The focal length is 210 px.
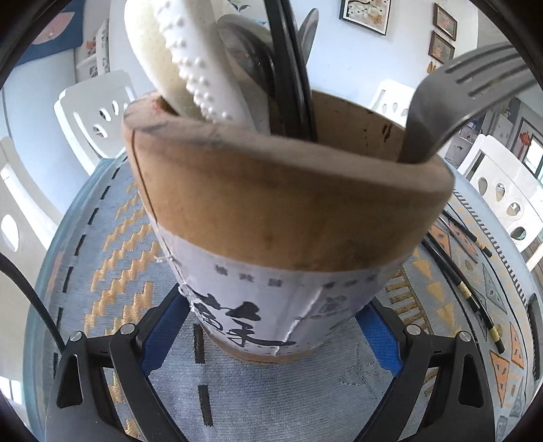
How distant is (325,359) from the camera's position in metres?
0.12

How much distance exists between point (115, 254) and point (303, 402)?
0.20 m

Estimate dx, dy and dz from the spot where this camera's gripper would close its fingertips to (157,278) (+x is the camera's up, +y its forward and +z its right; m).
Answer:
(-0.007, 0.019, -0.091)

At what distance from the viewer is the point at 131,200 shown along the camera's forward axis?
0.20m

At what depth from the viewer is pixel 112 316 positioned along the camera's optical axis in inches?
4.73

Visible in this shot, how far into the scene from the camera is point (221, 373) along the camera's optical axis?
0.10m

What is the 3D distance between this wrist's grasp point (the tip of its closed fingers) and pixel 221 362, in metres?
0.06

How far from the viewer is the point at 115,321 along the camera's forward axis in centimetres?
11.8

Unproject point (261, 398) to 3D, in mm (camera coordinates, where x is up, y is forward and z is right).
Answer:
(-109, 100, -5)

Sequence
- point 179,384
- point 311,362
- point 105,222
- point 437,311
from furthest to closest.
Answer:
point 105,222 > point 437,311 > point 311,362 > point 179,384

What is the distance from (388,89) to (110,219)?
39.40 inches

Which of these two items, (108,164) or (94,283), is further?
(108,164)

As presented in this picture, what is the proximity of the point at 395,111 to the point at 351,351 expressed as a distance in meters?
0.86

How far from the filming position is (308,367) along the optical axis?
117 mm

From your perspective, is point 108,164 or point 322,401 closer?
point 322,401

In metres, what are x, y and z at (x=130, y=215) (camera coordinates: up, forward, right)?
(0.013, 0.190, -0.152)

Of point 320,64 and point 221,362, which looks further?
point 320,64

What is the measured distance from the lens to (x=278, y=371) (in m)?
0.11

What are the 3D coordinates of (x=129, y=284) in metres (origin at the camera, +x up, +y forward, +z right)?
(-0.048, 0.141, -0.118)

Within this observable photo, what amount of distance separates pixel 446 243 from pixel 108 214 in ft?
1.42

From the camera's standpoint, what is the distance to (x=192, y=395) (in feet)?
0.31

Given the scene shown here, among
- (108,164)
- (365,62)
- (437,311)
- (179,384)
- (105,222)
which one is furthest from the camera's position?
(365,62)

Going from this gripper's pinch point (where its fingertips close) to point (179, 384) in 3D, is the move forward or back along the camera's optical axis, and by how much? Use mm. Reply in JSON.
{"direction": "back", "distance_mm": 34}

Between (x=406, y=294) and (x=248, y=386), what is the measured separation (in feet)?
0.52

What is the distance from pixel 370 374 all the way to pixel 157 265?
0.19 metres

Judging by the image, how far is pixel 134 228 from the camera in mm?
178

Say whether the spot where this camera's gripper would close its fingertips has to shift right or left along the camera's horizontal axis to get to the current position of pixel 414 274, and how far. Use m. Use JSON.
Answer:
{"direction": "right", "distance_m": 0.152}
